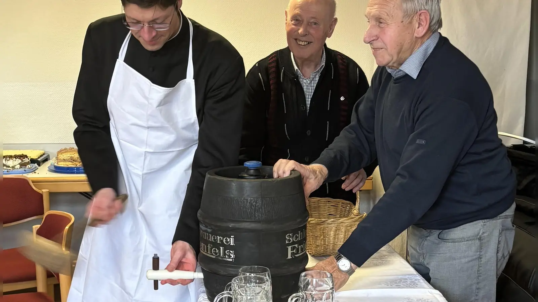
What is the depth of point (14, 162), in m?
3.537
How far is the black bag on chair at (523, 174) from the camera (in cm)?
288.5
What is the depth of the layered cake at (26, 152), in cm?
379.7
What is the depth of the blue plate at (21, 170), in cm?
348.6
